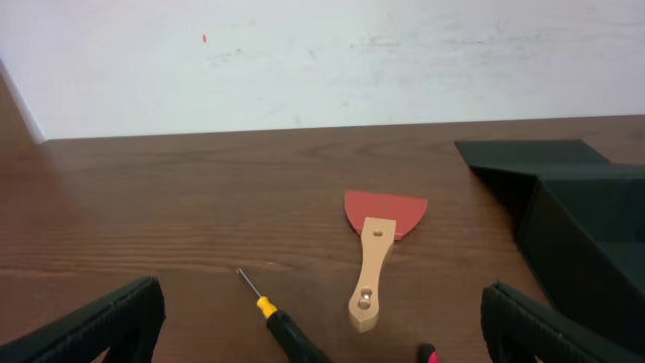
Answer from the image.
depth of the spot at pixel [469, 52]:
54.4 cm
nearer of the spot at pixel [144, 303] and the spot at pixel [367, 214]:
The spot at pixel [144, 303]
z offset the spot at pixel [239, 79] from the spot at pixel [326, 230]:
20.7 cm
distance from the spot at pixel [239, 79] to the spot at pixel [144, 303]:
54.7 cm
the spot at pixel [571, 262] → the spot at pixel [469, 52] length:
40.7 cm
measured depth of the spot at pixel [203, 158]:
54.0 cm
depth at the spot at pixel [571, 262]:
25.2 cm
